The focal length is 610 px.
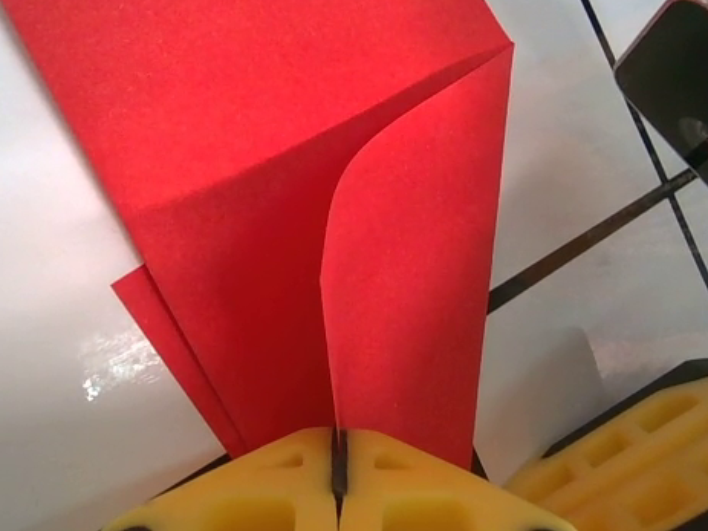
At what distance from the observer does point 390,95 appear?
118 mm

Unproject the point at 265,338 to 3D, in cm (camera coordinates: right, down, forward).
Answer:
(-1.4, 1.2, 9.6)

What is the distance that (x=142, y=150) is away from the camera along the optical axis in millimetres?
91

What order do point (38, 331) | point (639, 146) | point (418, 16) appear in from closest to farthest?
point (38, 331) < point (418, 16) < point (639, 146)

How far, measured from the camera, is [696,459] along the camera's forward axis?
0.087 metres

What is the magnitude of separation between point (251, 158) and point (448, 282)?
44 millimetres

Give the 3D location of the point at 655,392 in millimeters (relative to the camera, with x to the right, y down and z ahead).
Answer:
(56, 24, 116)

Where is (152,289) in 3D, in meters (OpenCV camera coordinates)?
(-0.030, 0.004, 0.089)

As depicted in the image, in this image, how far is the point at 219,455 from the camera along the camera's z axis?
0.297 ft

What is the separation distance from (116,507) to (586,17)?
0.162 m

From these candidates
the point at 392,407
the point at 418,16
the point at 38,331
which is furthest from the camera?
the point at 418,16

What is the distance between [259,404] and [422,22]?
0.283 feet

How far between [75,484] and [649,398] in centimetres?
9.8

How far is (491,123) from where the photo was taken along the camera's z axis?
0.436ft

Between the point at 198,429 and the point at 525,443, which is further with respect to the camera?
the point at 525,443

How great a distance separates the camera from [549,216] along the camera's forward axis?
0.460 feet

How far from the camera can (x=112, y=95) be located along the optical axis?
3.54 inches

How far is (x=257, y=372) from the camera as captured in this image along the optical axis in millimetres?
94

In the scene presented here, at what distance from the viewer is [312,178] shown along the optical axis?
4.12 inches

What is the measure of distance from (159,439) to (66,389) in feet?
0.049

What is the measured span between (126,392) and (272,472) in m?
0.024

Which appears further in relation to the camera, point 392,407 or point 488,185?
point 488,185

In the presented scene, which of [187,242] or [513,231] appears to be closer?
[187,242]
